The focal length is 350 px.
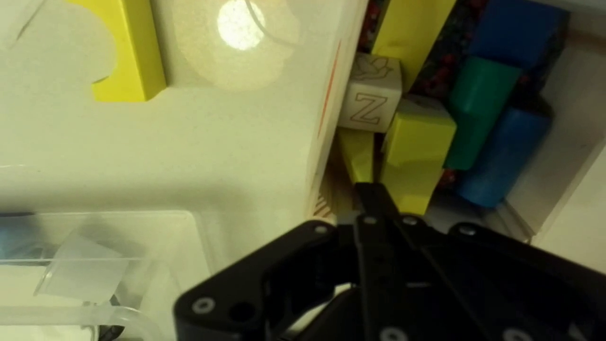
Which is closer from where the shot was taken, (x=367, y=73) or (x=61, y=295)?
(x=367, y=73)

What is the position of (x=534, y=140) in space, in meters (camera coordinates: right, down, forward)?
(0.125, -0.017, 0.191)

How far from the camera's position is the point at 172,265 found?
0.956 feet

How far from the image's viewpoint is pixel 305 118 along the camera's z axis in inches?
8.88

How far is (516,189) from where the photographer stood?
210mm

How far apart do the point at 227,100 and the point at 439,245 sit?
16.2 centimetres

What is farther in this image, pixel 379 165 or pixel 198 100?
pixel 198 100

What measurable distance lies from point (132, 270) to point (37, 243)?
0.071 metres

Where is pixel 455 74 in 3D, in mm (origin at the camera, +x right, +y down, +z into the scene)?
(83, -54, 193)

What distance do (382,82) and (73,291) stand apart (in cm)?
24.7

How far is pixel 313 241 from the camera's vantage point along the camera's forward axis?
11.3cm

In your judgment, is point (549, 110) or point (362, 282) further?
point (549, 110)

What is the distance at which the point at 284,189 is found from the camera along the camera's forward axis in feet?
0.829

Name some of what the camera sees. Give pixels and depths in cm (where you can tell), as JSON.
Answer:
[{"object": "green block", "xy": [480, 111], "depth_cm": 18.3}, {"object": "clear plastic tub", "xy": [191, 228]}, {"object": "letter cube", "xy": [370, 101], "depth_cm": 16.7}, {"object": "arch-shaped yellow block", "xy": [135, 52], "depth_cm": 18.1}]

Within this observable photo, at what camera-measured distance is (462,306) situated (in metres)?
0.080

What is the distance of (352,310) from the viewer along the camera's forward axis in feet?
0.283

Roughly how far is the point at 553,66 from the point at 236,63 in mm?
183

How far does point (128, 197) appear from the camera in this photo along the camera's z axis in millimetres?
260
